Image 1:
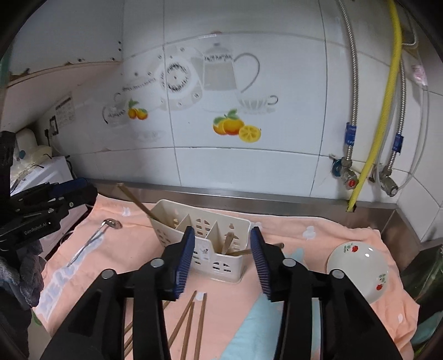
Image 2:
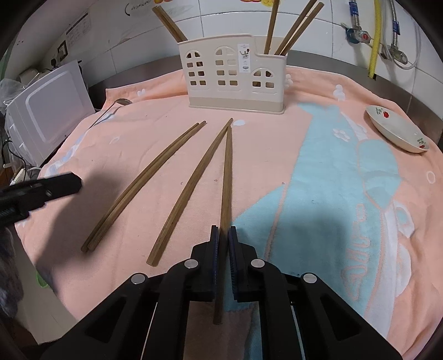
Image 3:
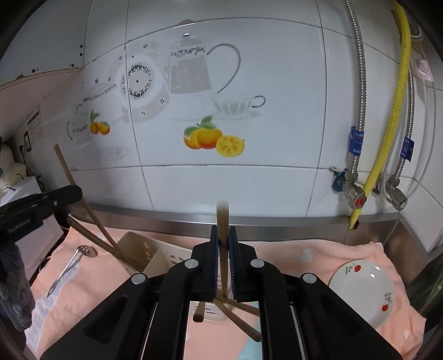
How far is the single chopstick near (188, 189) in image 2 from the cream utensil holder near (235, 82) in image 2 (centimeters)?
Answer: 20.6
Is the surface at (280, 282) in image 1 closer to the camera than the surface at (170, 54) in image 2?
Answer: Yes
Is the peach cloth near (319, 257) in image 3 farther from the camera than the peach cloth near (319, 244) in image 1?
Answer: No
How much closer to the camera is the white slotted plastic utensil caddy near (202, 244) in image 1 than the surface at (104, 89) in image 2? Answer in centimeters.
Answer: 16.6
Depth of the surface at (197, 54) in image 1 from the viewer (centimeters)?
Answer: 25.9
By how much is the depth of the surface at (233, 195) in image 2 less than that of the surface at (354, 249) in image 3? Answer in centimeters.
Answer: 12.7
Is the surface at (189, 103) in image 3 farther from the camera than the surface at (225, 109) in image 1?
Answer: No
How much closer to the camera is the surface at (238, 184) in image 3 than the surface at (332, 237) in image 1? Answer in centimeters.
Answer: 6.0
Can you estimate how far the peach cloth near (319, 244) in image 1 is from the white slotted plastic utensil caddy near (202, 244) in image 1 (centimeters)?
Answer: 30.9
